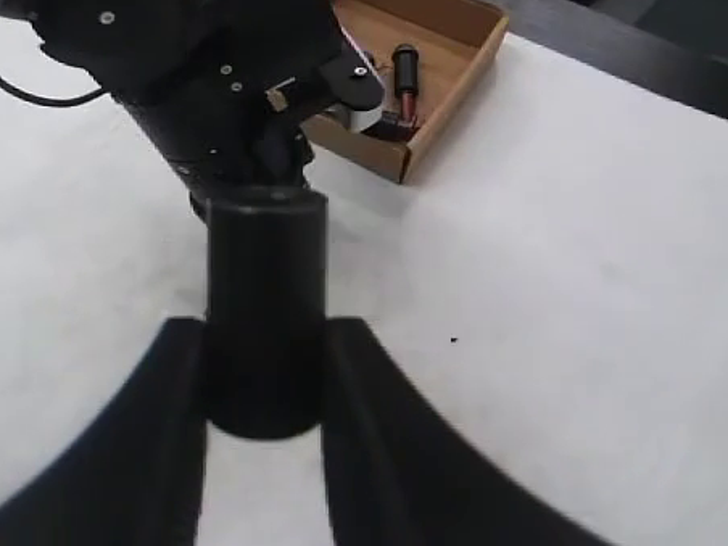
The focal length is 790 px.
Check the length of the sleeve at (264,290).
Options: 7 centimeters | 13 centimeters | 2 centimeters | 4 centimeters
4 centimeters

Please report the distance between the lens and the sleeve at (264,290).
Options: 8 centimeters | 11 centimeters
11 centimeters

